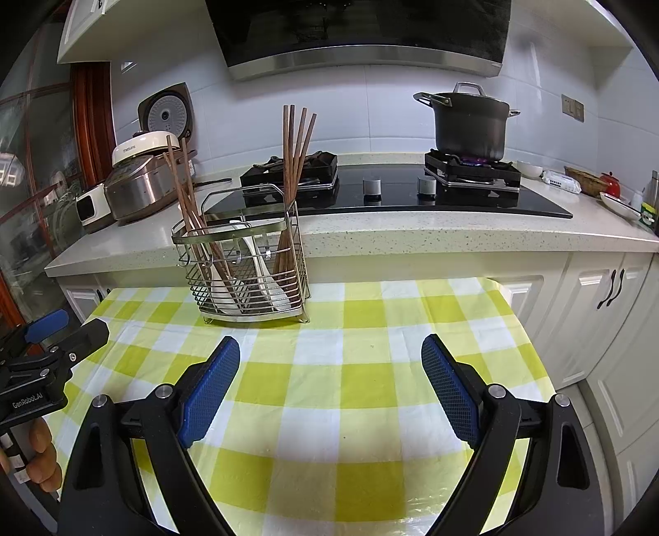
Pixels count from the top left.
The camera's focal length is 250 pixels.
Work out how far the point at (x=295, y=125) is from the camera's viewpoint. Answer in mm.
786 mm
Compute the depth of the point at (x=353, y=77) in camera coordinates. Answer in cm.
67.3 cm
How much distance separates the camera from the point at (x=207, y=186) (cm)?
80.5 cm
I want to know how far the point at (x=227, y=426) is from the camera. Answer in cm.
20.9 cm
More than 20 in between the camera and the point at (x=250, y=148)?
yes
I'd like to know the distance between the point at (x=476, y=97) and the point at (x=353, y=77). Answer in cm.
47.2 cm
